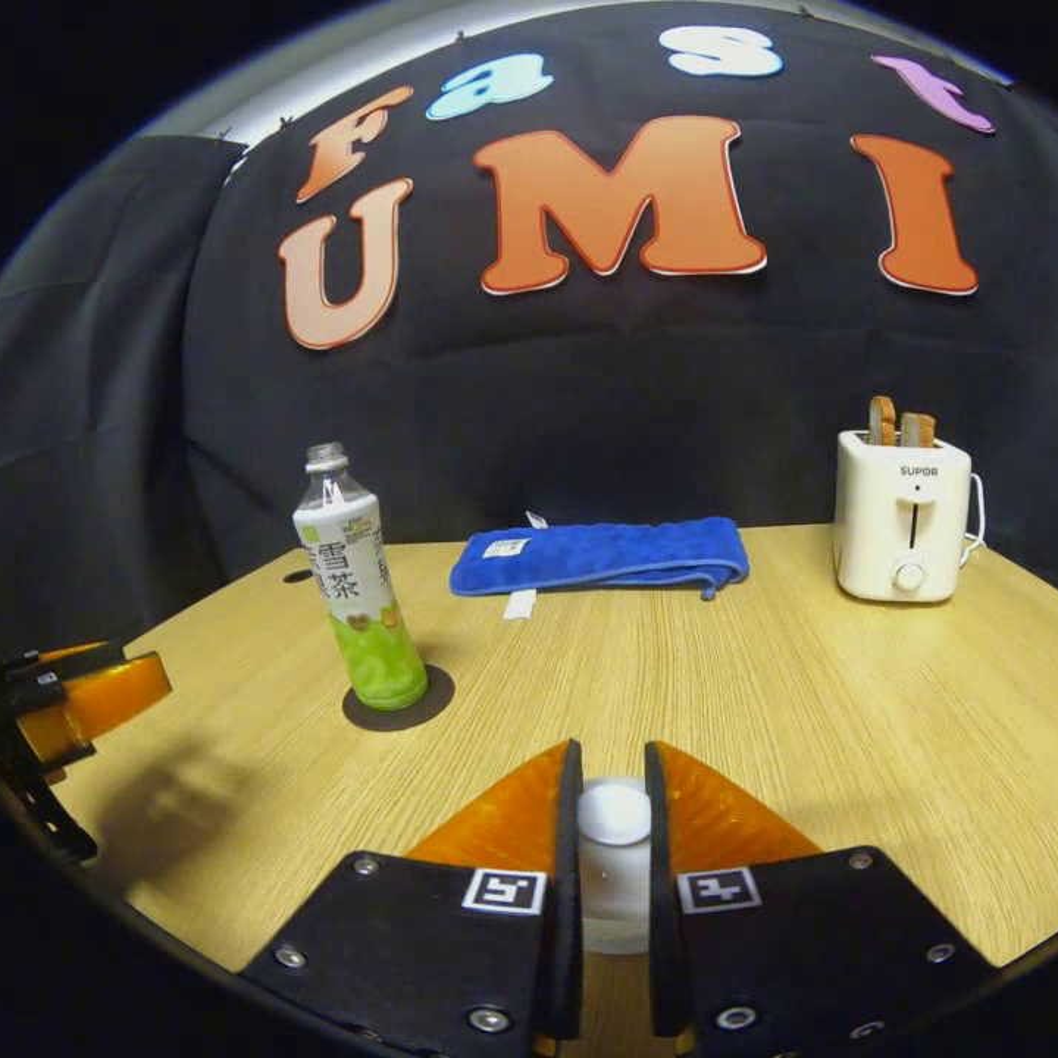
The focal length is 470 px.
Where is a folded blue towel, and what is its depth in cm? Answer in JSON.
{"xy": [603, 556], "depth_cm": 56.5}
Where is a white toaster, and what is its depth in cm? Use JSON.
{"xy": [901, 495], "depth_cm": 38.2}
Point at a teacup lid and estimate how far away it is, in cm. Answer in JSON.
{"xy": [613, 816], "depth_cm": 10.9}
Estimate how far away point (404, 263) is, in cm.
56.3
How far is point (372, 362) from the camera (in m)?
0.633
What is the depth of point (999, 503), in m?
0.565
